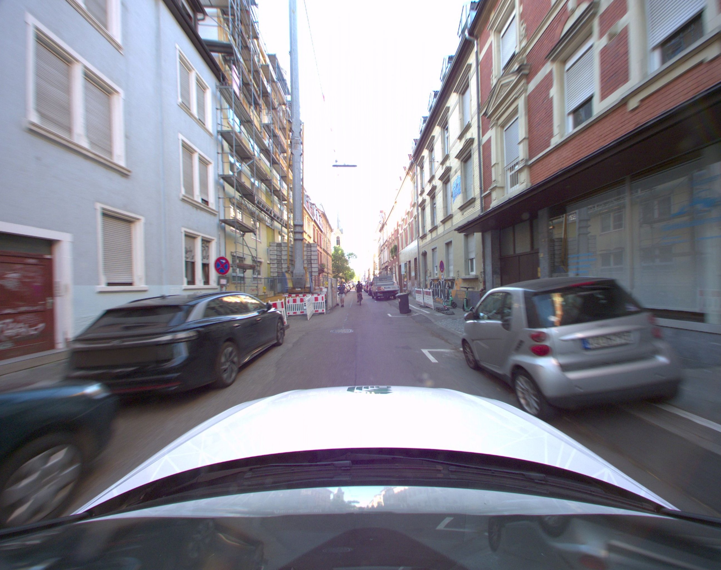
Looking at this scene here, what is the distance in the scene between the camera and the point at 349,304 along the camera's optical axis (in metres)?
19.9

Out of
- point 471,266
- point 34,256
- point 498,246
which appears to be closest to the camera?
point 34,256

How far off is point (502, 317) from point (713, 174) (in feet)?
13.8

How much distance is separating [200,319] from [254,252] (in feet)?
47.0

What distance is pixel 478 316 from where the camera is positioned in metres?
4.61

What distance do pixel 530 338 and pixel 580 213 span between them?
6.00 meters

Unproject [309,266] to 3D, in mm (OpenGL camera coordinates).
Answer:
(-3939, 1203, -19013)

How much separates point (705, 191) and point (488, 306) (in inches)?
153

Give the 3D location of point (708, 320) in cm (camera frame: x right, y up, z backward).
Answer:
(543, -57, -428)

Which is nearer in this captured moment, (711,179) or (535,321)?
(535,321)

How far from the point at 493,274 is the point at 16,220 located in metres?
13.2

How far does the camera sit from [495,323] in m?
3.82

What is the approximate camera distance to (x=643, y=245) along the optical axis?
5.58 meters

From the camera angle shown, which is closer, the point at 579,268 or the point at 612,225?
the point at 612,225

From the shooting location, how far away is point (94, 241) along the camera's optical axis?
678 centimetres

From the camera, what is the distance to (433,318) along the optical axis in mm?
11440

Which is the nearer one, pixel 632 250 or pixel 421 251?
pixel 632 250

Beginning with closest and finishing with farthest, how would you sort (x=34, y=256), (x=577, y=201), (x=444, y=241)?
(x=34, y=256) < (x=577, y=201) < (x=444, y=241)

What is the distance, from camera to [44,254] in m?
5.84

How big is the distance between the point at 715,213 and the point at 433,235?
49.2ft

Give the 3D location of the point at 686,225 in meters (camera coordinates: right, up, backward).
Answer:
(5.34, 0.96, -4.49)

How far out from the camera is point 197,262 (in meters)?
10.9

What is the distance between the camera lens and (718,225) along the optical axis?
421cm
